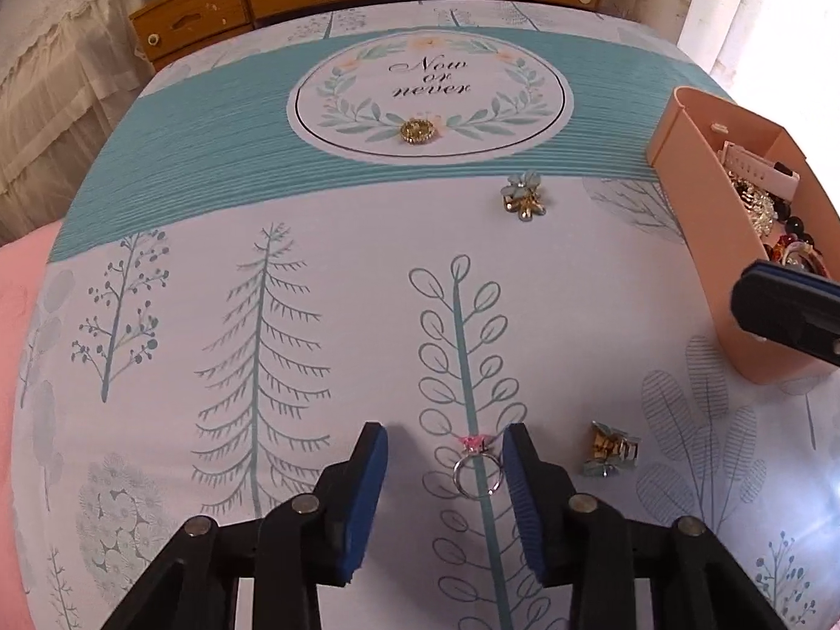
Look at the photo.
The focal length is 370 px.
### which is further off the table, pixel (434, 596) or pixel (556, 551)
pixel (556, 551)

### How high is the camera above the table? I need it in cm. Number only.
13

